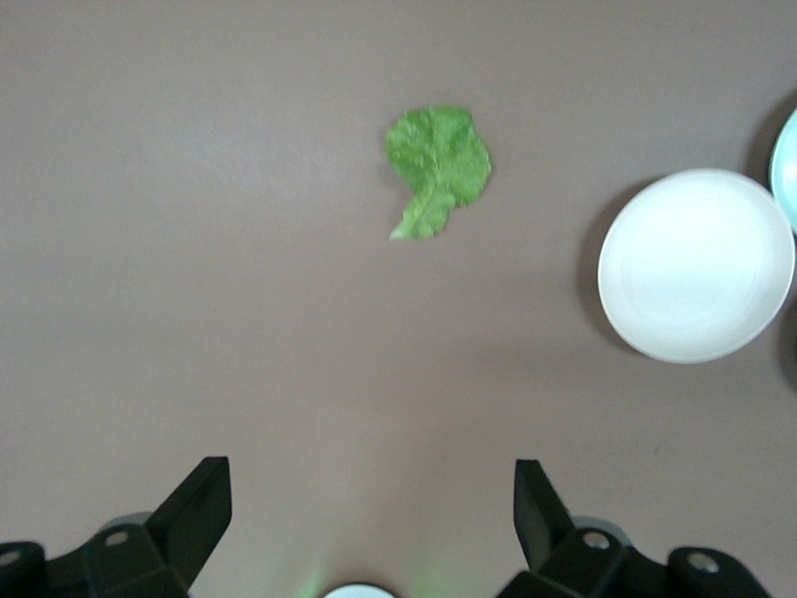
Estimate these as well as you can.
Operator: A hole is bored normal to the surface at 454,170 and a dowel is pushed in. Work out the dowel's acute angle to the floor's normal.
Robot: About 1 degree
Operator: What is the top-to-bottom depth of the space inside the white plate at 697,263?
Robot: About 17 mm
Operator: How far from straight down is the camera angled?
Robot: About 11 degrees
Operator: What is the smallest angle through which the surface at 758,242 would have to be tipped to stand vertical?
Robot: About 72 degrees
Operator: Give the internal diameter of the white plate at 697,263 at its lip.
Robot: About 215 mm
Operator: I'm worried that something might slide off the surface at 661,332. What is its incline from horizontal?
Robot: About 15 degrees
